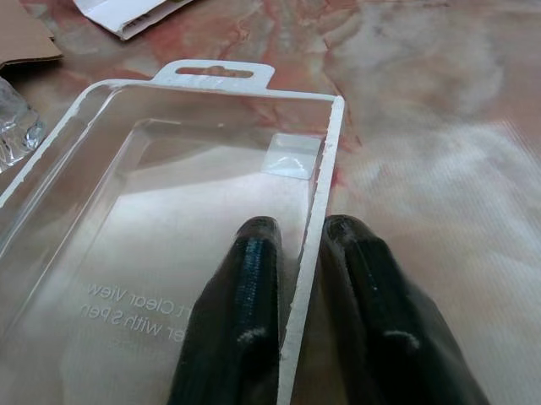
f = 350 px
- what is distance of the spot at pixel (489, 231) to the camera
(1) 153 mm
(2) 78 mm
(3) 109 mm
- (3) 109 mm
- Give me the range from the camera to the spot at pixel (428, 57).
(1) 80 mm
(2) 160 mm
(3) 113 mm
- (2) 160 mm
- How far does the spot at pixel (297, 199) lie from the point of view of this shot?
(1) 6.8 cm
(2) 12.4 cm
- (2) 12.4 cm
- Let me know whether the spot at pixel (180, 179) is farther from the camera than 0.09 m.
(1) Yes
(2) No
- (1) Yes
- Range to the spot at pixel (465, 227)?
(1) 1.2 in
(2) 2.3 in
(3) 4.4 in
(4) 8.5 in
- (3) 4.4 in
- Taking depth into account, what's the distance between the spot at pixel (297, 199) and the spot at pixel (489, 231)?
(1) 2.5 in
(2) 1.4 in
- (1) 2.5 in
